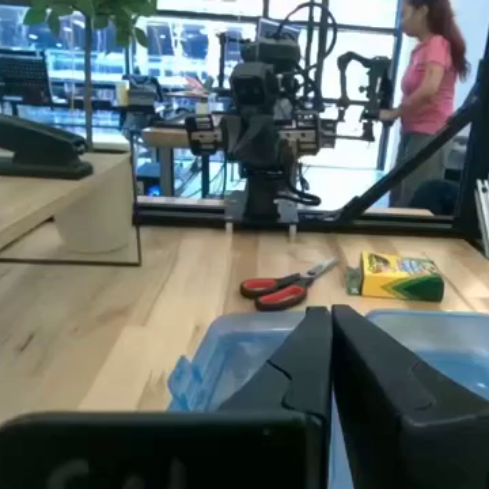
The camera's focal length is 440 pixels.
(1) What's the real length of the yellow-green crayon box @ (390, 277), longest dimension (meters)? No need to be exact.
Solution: My estimate is 0.12 meters.
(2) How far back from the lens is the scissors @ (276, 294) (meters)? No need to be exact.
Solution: Maybe 0.52 meters.
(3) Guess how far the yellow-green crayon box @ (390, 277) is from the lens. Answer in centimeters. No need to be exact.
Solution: The depth is 54 centimeters.
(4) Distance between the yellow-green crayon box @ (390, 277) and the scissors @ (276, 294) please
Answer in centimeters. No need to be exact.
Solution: About 14 centimeters.
